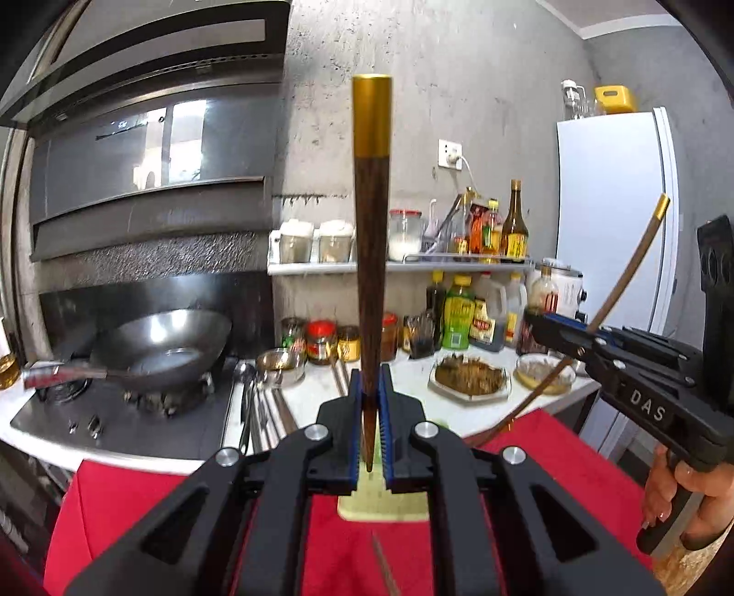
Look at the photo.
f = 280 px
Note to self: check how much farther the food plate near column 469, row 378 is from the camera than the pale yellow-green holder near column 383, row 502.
34.6 centimeters
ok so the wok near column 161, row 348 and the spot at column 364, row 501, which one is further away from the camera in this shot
the wok near column 161, row 348
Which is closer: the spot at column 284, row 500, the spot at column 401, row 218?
the spot at column 284, row 500
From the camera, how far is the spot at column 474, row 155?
77.3 centimeters
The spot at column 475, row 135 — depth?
75.1 centimeters
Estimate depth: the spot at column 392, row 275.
81.6 centimeters
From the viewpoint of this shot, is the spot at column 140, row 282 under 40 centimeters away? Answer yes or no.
no
